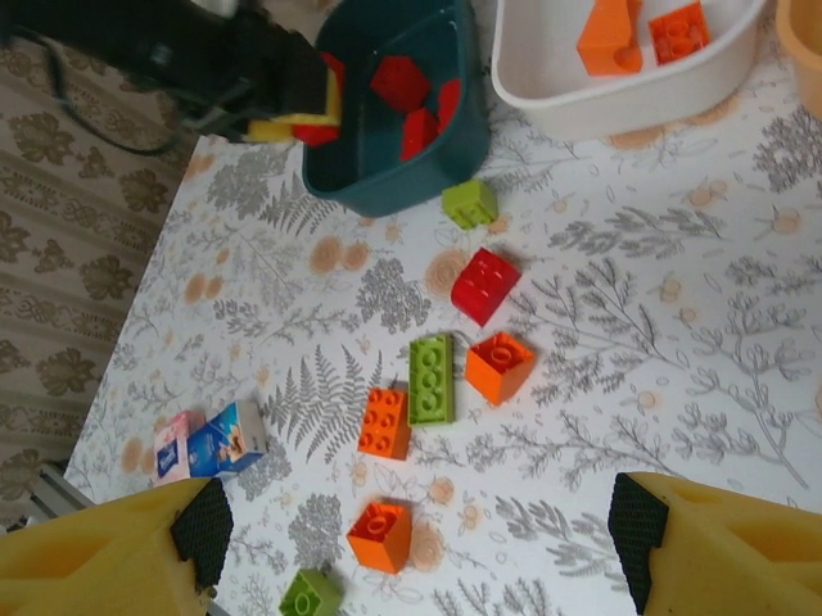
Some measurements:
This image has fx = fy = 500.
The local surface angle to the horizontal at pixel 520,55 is 85 degrees.
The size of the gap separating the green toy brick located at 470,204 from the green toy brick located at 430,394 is 0.084 meters.
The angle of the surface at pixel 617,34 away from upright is 84 degrees.
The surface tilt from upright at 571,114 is 12 degrees.
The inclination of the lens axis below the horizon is 50 degrees.
